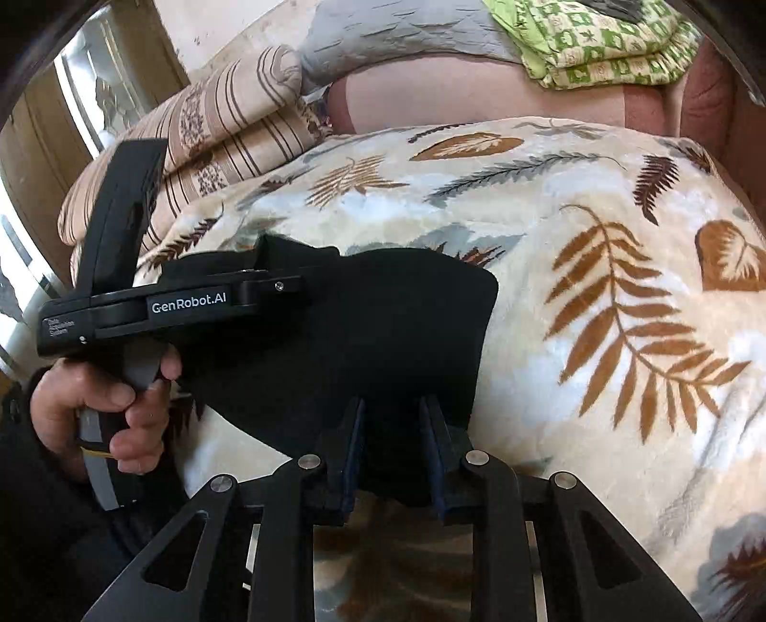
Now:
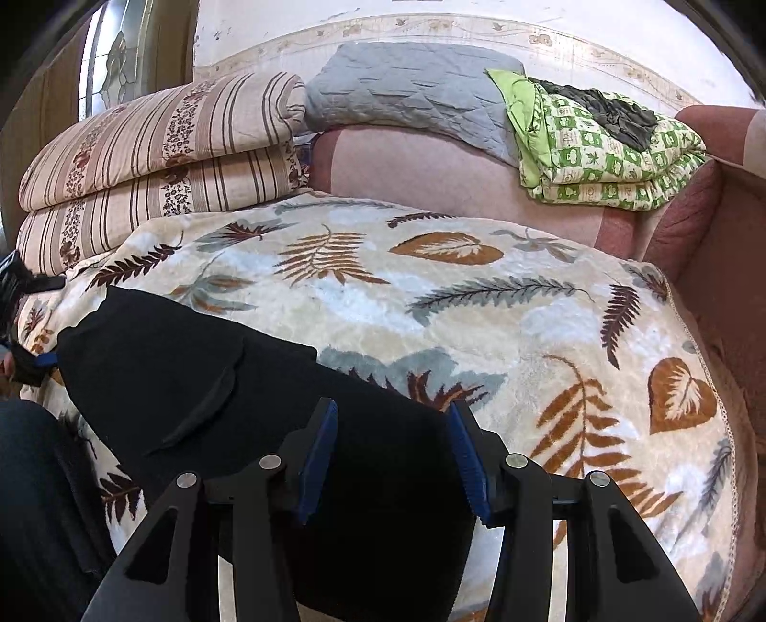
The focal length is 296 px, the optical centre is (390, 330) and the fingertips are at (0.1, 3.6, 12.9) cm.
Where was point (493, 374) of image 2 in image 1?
[511, 236]
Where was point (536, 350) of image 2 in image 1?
[553, 206]
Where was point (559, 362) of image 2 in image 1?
[574, 209]
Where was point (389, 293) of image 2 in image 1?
[409, 191]
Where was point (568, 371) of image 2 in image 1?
[584, 215]
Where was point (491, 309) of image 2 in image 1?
[511, 185]
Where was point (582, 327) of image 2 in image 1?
[603, 180]
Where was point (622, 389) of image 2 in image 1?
[663, 243]
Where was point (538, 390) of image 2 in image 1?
[552, 236]
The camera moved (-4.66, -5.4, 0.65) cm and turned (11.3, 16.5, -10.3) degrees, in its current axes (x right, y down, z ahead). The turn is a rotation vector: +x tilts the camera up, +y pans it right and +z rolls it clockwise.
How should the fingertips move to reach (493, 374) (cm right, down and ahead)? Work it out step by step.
Match in image 1: (511, 236)
Lens distortion: too large to triangulate
Depth: about 23.0 cm
Right of the camera: about 8.4 cm
Down from the camera: about 3.6 cm
From the fingertips = (right, down, depth) - fingertips = (8.4, 3.6, 23.0) - (0.1, 3.6, 12.9) = (8.3, 0.0, 10.1) cm
Between the fingers? no
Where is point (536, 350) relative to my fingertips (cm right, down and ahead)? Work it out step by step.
Match in image 1: (553, 206)
Lens distortion: too large to triangulate
Depth: about 23.2 cm
Right of the camera: about 12.6 cm
Down from the camera: about 1.7 cm
From the fingertips = (right, down, depth) - fingertips = (12.6, 1.7, 23.2) - (0.1, 3.6, 12.9) = (12.5, -1.9, 10.3) cm
Between the fingers? no
